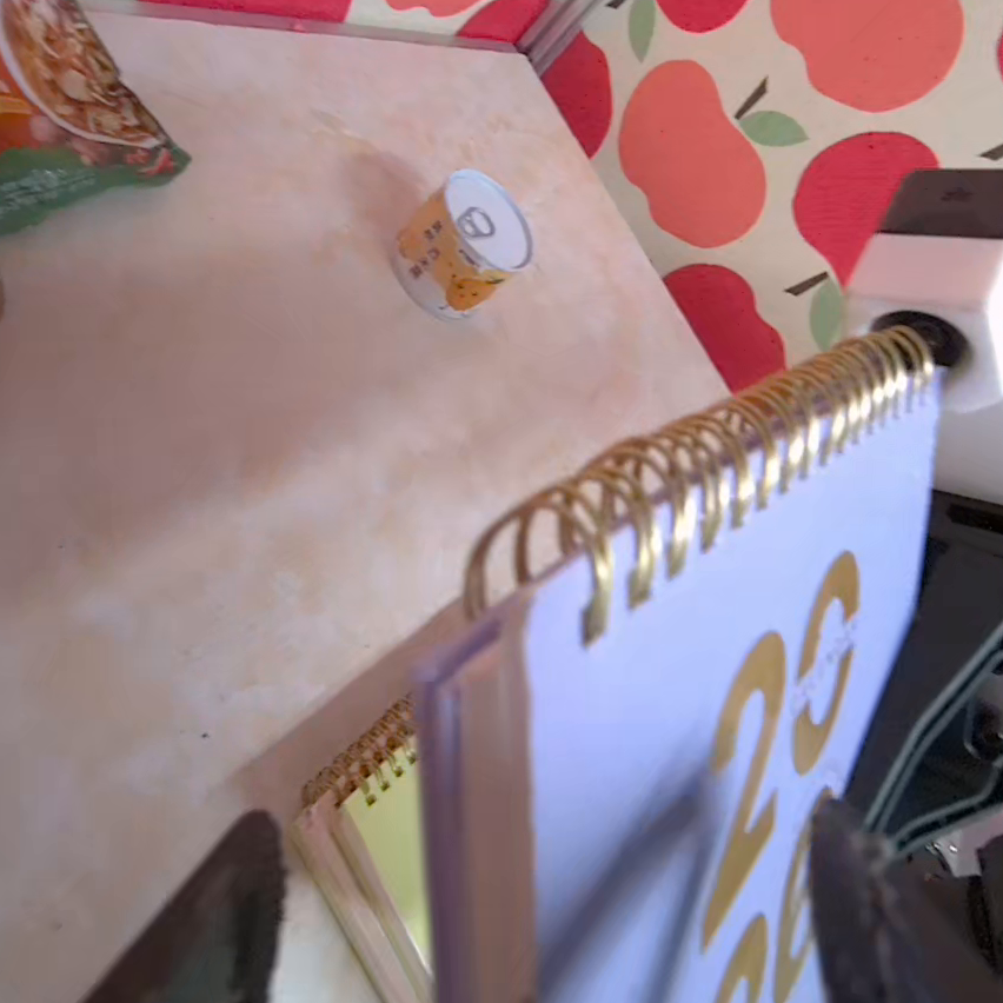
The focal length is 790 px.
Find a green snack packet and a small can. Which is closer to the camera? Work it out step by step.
Green snack packet: at (28, 94), depth ≈ 36.8 cm
Small can: at (467, 248), depth ≈ 49.5 cm
Compare the depths: 36.8 < 49.5
Closer: green snack packet
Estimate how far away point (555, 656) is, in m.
0.06
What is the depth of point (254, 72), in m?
0.53
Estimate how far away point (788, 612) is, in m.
0.10
